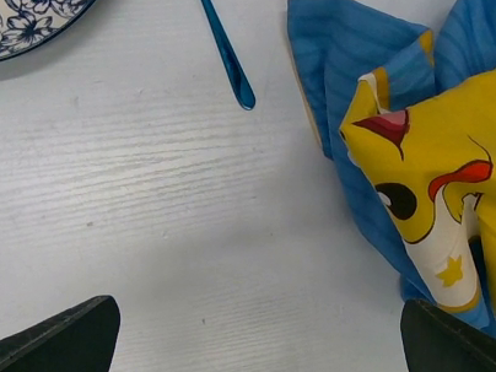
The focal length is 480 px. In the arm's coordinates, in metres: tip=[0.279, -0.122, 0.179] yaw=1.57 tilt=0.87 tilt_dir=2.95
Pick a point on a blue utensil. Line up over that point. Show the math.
Blue utensil: pixel (242, 91)
Spot straight below the gripper: (213, 268)
Error right in the image ≈ 0.018 m
Error up in the image ≈ 0.112 m
Image right, in the arm's axes = (cos(yaw), sin(yaw)) = (cos(1.57), sin(1.57)) = (0.001, 1.000)
Image up, in the arm's axes = (-sin(yaw), cos(yaw)) = (-1.000, 0.001)
Move = error right × image right + error up × image up = 0.018 × (0.001, 1.000) + 0.112 × (-1.000, 0.001) = (-0.112, 0.018) m
Goal = tip + move = (0.279, -0.122) + (-0.112, 0.018) = (0.167, -0.104) m
Length of the move = √((-0.112)² + 0.018²) = 0.113 m
Already lined up (within 0.02 m)? 0.113 ≥ 0.02, so no
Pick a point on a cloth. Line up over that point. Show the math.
Cloth: pixel (461, 128)
Spot straight below the gripper: (213, 268)
Error right in the image ≈ 0.092 m
Error up in the image ≈ 0.067 m
Image right, in the arm's axes = (cos(yaw), sin(yaw)) = (cos(1.57), sin(1.57)) = (0.001, 1.000)
Image up, in the arm's axes = (-sin(yaw), cos(yaw)) = (-1.000, 0.001)
Move = error right × image right + error up × image up = 0.092 × (0.001, 1.000) + 0.067 × (-1.000, 0.001) = (-0.067, 0.092) m
Goal = tip + move = (0.279, -0.122) + (-0.067, 0.092) = (0.212, -0.030) m
Length of the move = √((-0.067)² + 0.092²) = 0.114 m
Already lined up (within 0.02 m)? 0.114 ≥ 0.02, so no
